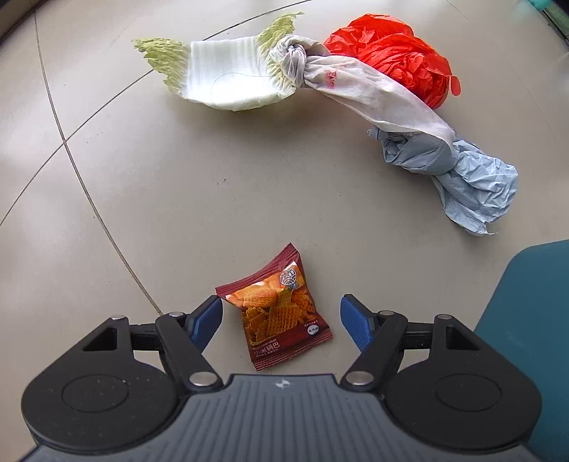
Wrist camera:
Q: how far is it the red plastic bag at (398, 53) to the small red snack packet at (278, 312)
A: 0.22 m
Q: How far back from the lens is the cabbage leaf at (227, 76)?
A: 0.18 m
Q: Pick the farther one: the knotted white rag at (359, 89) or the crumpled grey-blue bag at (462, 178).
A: the crumpled grey-blue bag
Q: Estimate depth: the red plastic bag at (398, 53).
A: 0.16 m
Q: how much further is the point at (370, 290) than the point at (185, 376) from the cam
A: 0.13 m
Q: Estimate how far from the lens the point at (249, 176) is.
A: 0.19 m
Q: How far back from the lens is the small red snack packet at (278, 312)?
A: 0.17 m
